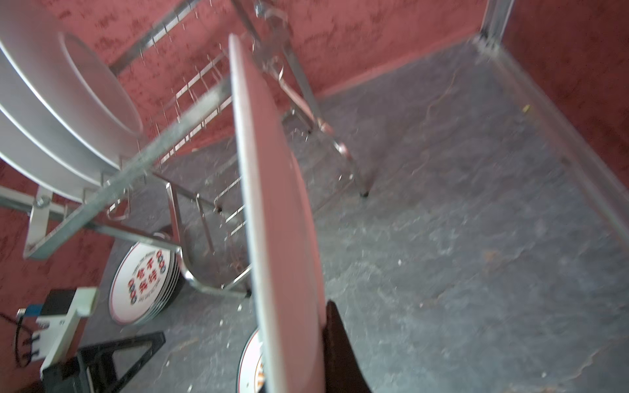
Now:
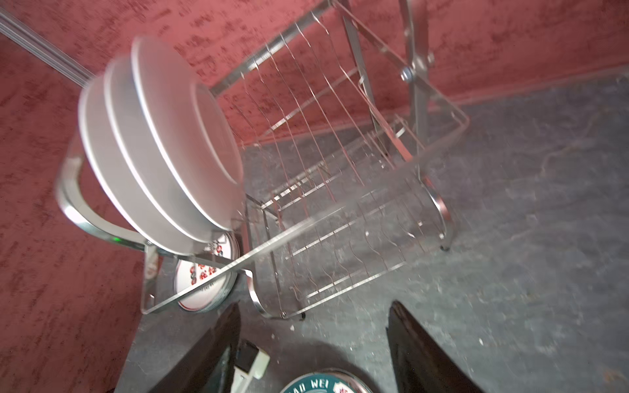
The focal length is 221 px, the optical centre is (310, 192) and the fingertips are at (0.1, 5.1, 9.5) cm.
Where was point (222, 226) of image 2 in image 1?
[110, 160]
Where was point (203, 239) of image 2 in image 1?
[93, 179]
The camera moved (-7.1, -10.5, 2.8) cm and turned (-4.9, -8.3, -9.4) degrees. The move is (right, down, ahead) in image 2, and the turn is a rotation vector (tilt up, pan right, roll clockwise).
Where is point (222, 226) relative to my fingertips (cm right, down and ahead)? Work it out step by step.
Same point in image 1: (110, 160)
Lens distortion: small
Corrected for the turn = (110, 160) rotated by (4.9, 8.3, 9.4) degrees = (167, 118)
Disparity in y = 118 - 226 = -108 px
Pixels from centre = 118 - 192 = -74 px
Depth = (focal length * move down - pixels from centre * move ahead) / disparity = (221 * (-10.5) - (-74) * 2.8) / (-108) = (-2320.5 - (-207.2)) / (-108) = -2113.3 / (-108) = 19.6 cm
Right of the camera ~ -7.7 cm
Down from the camera ~ 2.8 cm
From the fingertips = (right, down, depth) - fingertips = (-7.7, 2.8, 19.6) - (0.1, 5.1, 9.5) = (-7.8, -2.3, 10.1) cm
Between the fingers? no
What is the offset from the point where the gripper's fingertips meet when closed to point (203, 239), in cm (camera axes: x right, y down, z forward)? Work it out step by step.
Same point in image 1: (93, 179)
Lens distortion: small
Corrected for the turn = (93, 179) rotated by (4.9, 8.3, 9.4) degrees = (152, 133)
Disparity in y = 133 - 239 = -106 px
Pixels from centre = 133 - 192 = -59 px
Depth = (focal length * move down - pixels from centre * move ahead) / disparity = (221 * (-10.5) - (-59) * 2.8) / (-106) = (-2320.5 - (-165.2)) / (-106) = -2155.3 / (-106) = 20.3 cm
Right of the camera ~ -9.8 cm
Down from the camera ~ 4.1 cm
From the fingertips = (right, down, depth) - fingertips = (-9.8, 4.1, 20.3) - (0.1, 5.1, 9.5) = (-9.9, -1.0, 10.8) cm
Between the fingers? no
